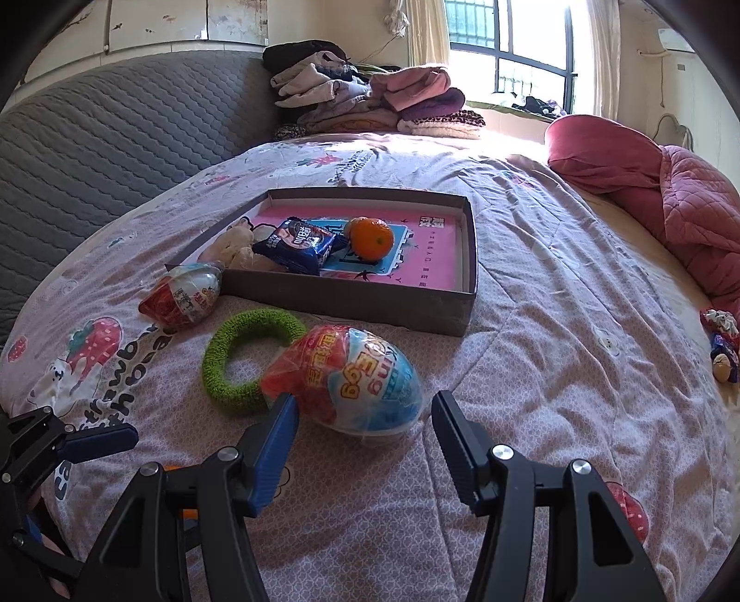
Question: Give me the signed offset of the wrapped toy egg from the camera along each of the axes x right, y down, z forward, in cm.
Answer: (-0.4, 2.2, 11.5)

